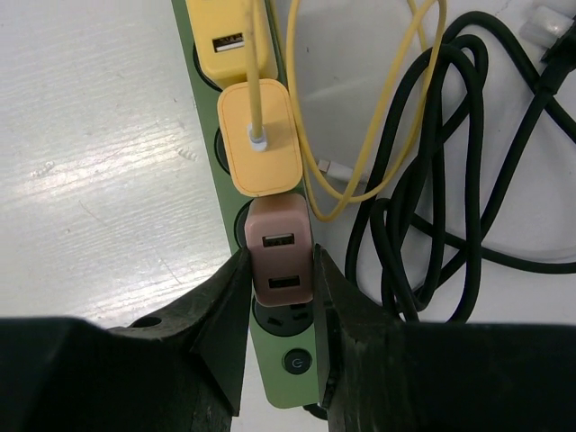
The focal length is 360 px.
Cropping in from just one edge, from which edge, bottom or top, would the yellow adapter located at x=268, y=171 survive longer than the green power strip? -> Bottom
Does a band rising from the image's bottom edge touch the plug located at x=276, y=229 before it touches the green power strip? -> No
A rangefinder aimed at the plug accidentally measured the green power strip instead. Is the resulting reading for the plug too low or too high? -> Too high
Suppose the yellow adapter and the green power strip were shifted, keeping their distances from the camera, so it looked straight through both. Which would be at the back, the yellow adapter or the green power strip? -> The green power strip
